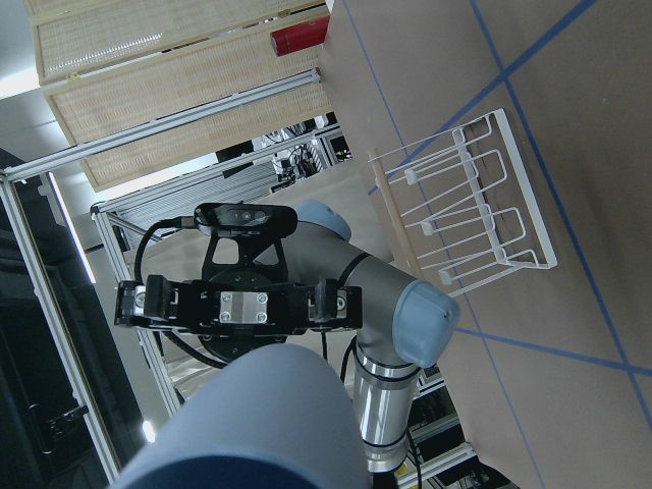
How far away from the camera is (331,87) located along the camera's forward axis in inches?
52.10

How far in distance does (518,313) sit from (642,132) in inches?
16.50

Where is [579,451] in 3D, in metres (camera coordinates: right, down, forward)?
(0.415, 0.343, 0.769)

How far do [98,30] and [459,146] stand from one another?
159.3cm

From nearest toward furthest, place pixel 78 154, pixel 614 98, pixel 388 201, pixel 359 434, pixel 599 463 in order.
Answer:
pixel 359 434 → pixel 614 98 → pixel 388 201 → pixel 599 463 → pixel 78 154

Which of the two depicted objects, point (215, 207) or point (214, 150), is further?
point (214, 150)

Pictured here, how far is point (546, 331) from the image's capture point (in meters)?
0.729

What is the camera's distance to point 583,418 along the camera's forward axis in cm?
72.0

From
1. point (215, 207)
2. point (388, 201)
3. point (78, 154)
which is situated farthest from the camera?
point (78, 154)

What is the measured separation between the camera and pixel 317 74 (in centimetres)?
137.4

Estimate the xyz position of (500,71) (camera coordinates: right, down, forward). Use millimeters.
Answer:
(222, -218, 597)

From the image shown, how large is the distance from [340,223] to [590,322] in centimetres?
35.6

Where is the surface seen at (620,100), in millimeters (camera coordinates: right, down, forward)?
(279, -135, 444)

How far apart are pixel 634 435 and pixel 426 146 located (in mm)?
558

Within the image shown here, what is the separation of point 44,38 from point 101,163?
0.508 metres

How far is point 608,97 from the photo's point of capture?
456 mm

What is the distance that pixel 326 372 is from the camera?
0.166m

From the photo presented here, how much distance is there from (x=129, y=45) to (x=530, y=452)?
1774 mm

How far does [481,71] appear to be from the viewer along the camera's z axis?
636mm

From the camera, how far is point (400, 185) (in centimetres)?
109.5

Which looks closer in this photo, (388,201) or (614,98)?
(614,98)

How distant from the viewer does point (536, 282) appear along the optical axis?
0.705 metres
